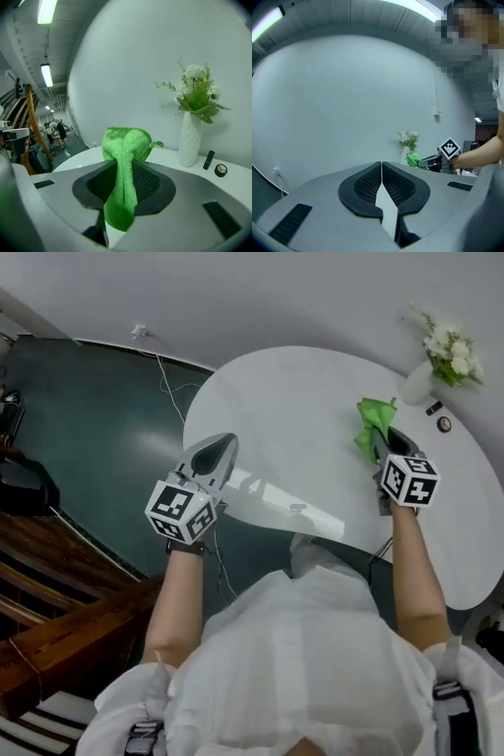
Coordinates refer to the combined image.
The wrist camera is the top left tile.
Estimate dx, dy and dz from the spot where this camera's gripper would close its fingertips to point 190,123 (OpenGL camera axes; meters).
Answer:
(0.216, 0.058, -0.088)

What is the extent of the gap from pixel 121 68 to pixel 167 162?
58.8 centimetres

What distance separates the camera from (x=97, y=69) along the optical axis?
1.909 feet

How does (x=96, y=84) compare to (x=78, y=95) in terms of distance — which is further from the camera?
(x=78, y=95)

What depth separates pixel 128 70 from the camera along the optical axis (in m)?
0.383

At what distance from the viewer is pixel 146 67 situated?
0.307 m

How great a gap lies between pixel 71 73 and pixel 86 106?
119.7 cm

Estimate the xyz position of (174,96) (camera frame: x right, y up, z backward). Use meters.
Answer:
(0.215, 0.130, -0.278)

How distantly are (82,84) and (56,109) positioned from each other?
14.564 feet

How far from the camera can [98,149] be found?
50.5 centimetres

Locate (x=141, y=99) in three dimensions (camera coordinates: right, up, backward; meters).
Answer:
(0.087, 0.148, -0.399)

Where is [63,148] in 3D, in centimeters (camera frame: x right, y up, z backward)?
(-233.2, -82.5, -222.6)

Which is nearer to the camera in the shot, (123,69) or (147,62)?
(147,62)

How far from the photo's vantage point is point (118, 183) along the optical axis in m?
0.097

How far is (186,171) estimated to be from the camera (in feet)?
0.689

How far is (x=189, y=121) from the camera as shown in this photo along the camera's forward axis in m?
0.197

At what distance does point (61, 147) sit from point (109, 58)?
9.900ft

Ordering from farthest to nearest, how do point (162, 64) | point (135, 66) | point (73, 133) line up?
point (73, 133) → point (135, 66) → point (162, 64)

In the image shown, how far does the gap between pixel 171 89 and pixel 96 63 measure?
0.716 meters

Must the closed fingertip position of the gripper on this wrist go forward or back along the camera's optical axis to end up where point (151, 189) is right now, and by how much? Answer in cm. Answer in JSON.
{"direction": "back", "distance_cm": 4.4}

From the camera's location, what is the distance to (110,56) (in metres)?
0.424

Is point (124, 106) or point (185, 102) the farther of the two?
point (124, 106)

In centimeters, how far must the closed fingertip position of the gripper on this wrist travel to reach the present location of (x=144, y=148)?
4.3

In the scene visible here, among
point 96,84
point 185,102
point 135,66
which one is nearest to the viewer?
point 185,102

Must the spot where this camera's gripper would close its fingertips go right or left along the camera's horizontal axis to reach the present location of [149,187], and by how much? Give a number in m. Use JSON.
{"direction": "right", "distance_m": 0.034}

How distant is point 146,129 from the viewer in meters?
0.441

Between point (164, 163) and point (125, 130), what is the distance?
273 mm
